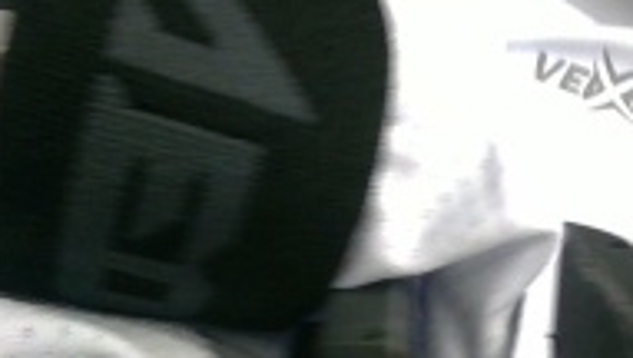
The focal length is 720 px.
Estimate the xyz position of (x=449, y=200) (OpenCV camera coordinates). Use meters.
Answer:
(0.017, 0.003, 0.092)

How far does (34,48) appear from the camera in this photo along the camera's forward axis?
0.094 m

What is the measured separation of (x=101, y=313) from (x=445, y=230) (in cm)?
5.1

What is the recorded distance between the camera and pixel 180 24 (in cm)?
9.5

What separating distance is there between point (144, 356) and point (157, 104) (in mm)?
33

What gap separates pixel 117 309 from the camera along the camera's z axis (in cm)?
10.5

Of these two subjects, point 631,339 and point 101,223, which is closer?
point 631,339

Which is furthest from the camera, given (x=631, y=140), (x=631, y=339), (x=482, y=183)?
(x=631, y=140)

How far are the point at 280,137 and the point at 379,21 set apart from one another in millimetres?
21

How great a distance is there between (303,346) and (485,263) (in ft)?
0.085

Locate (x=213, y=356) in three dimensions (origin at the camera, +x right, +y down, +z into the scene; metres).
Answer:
(-0.013, 0.022, 0.091)

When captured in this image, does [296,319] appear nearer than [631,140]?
Yes

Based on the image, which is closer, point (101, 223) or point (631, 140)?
point (101, 223)

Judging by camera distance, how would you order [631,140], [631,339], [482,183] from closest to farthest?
[631,339] < [482,183] < [631,140]

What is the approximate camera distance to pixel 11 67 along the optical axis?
3.69 inches

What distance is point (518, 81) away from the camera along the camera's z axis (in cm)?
18.6

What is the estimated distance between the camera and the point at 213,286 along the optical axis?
0.338 ft

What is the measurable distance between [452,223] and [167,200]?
3.7cm

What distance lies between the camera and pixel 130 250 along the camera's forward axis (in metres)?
0.100

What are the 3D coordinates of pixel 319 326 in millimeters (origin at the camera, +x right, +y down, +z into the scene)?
(1, 17, 84)

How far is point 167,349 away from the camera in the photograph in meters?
0.091

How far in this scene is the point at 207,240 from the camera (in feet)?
0.327

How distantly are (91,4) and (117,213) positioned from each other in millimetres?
26
